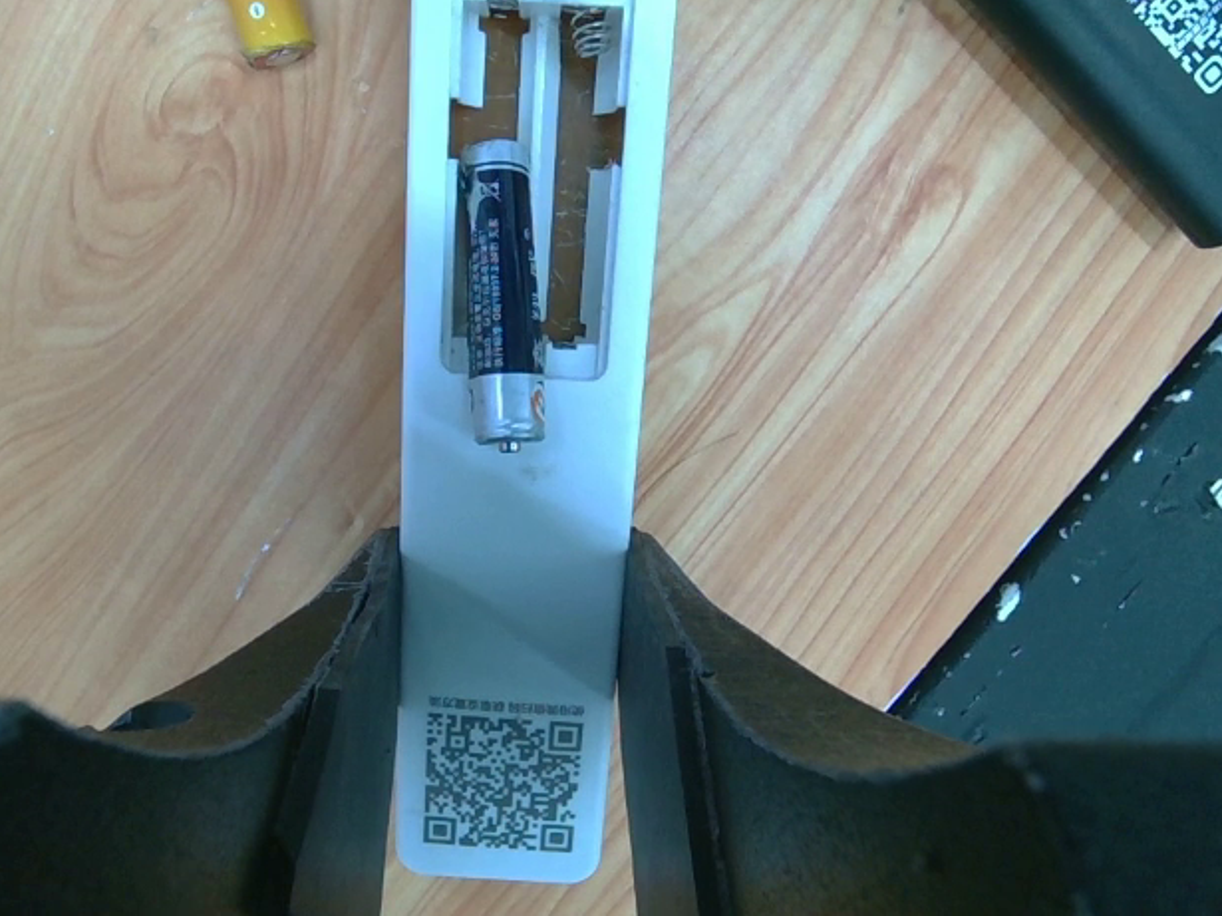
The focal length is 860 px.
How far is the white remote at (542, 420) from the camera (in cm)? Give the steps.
Actual size ~ 3.4 cm
Edge pixels: (402, 416), (639, 424)
Apparent size = sqrt((639 - 402)**2 + (424 - 416)**2) = 237 px
Depth = focal length * actual size / apparent size = 860 * 3.4 / 237 = 12.3 cm
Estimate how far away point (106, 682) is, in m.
0.158
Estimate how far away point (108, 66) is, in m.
0.134
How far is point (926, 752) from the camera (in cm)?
6.6
